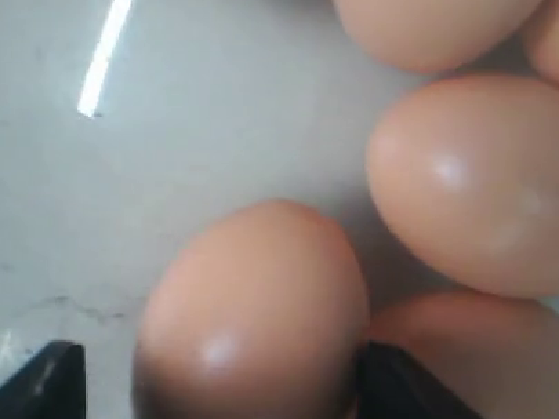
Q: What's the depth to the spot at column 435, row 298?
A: About 144 millimeters
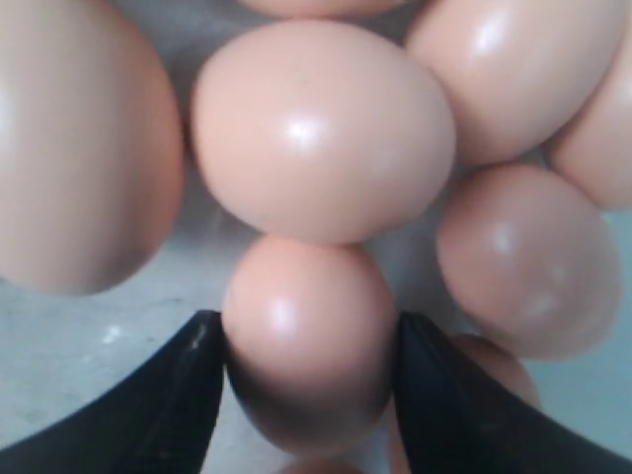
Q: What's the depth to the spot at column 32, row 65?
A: About 74 millimeters
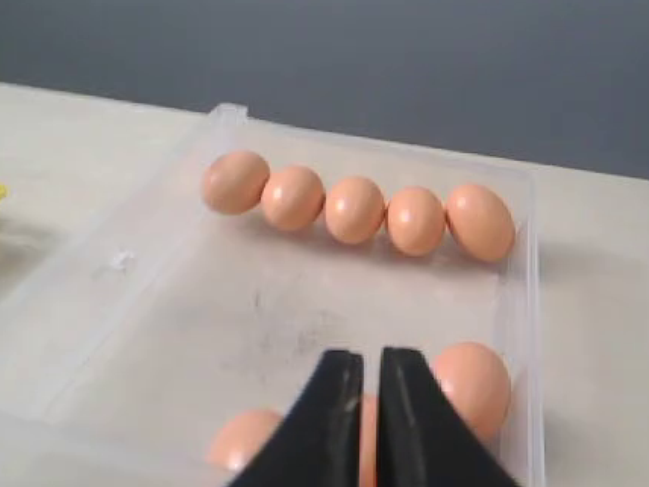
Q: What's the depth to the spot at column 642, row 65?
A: About 858 millimeters
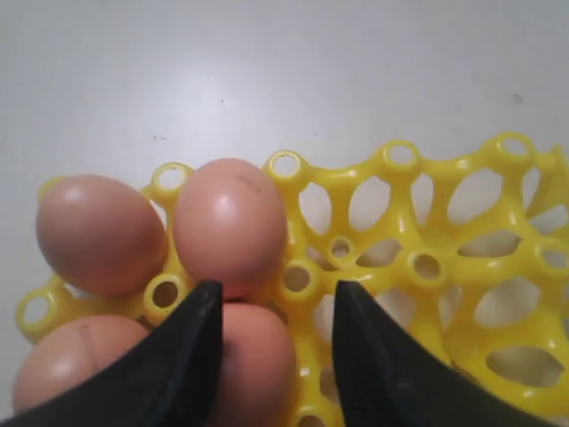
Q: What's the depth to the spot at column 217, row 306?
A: About 105 millimeters
